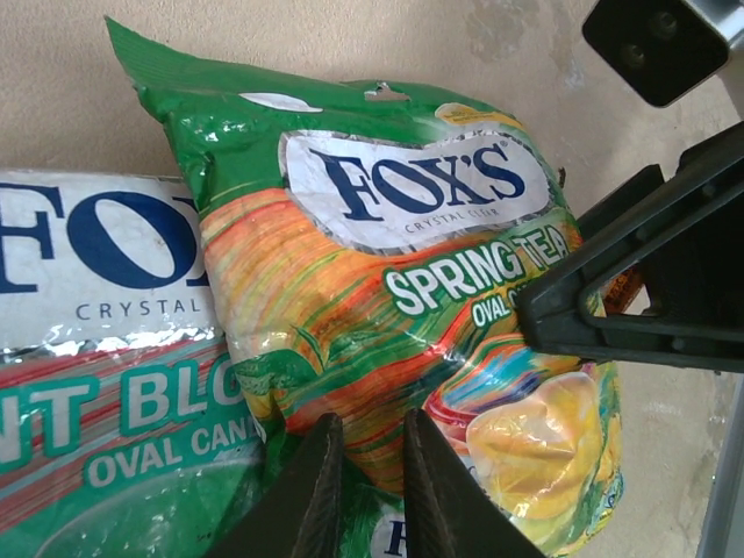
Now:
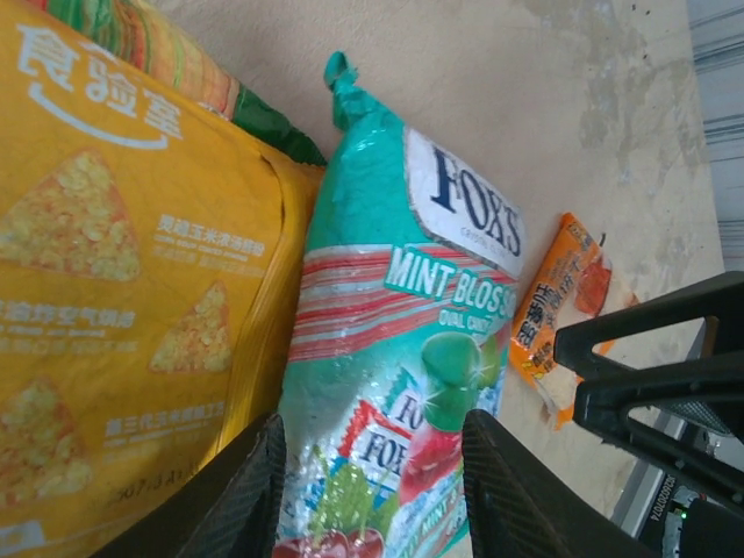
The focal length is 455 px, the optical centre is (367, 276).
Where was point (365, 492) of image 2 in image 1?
out of view
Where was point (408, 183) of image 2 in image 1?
moved
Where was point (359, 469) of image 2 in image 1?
out of view
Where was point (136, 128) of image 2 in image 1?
out of view
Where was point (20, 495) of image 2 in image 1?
out of view
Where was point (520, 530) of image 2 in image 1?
on the gripper
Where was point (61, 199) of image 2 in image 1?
out of view
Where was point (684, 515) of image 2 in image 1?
out of view
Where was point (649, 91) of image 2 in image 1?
out of view
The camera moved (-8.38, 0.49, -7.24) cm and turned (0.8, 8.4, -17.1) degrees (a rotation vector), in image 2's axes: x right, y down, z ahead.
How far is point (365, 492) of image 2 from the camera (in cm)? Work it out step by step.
Match in image 1: out of view, so can't triangulate
Depth ≈ 11.0 cm
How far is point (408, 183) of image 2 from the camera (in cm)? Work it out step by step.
Match in image 1: it moved, so can't triangulate
Depth ≈ 11.3 cm
